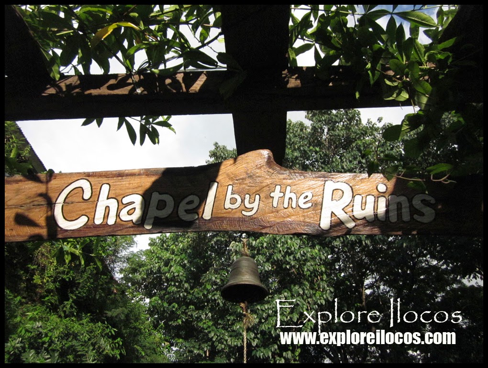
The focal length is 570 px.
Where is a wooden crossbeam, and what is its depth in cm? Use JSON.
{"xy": [186, 96], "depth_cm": 232.5}
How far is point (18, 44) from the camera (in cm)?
225.7
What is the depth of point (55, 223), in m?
2.300
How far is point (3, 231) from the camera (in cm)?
228.1
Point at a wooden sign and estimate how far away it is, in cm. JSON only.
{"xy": [234, 201], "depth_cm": 227.8}
